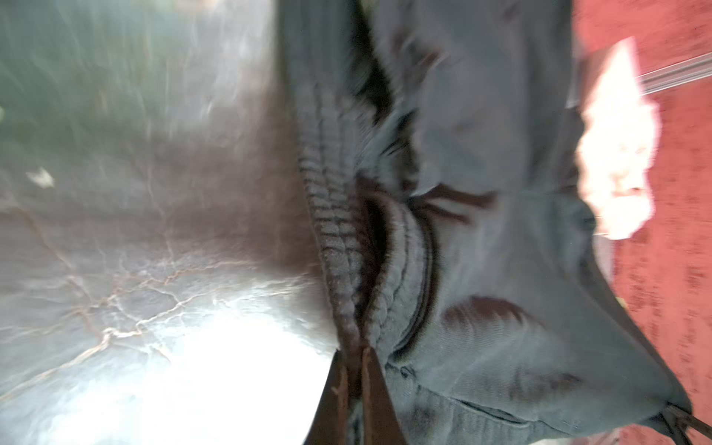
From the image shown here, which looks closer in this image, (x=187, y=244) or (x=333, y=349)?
(x=187, y=244)

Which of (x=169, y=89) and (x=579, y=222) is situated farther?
(x=579, y=222)

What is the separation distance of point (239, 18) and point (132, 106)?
0.080 m

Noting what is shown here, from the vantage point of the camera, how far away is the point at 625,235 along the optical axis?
0.462 meters

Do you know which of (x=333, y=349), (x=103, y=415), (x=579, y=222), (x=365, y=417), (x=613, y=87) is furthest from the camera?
(x=613, y=87)

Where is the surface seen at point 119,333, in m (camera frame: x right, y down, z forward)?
(-0.116, 0.052, 0.125)

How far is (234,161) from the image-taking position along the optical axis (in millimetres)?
153

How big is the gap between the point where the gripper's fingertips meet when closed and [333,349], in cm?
10.3

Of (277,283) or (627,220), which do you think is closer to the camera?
(277,283)

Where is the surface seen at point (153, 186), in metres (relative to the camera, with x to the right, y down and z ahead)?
(-0.106, -0.017, 0.132)

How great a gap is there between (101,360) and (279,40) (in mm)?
196

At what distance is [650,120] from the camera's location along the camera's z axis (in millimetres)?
500

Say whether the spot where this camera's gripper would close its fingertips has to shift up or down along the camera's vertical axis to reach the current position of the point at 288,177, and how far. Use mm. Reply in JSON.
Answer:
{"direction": "up", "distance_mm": 79}

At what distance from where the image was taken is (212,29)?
5.80 inches

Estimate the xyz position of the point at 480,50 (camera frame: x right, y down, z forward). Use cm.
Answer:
(12.4, -15.6, 24.4)

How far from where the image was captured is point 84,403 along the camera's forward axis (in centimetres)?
11.8

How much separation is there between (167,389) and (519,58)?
430 mm

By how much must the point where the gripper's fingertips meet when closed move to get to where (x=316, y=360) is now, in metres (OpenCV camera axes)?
(-0.026, 0.043, 0.086)

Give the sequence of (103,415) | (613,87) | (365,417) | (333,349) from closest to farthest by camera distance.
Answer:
1. (365,417)
2. (103,415)
3. (333,349)
4. (613,87)

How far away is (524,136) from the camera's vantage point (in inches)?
11.78

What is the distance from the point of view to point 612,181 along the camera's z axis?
1.504ft

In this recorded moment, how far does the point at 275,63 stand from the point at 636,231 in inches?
33.10

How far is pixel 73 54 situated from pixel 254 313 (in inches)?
5.93

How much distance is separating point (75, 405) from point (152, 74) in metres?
0.155

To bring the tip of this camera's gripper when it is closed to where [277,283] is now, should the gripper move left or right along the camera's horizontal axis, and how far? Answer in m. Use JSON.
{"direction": "left", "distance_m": 0.049}

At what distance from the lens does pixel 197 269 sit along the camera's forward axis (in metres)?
0.143

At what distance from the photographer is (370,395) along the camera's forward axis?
7.1cm
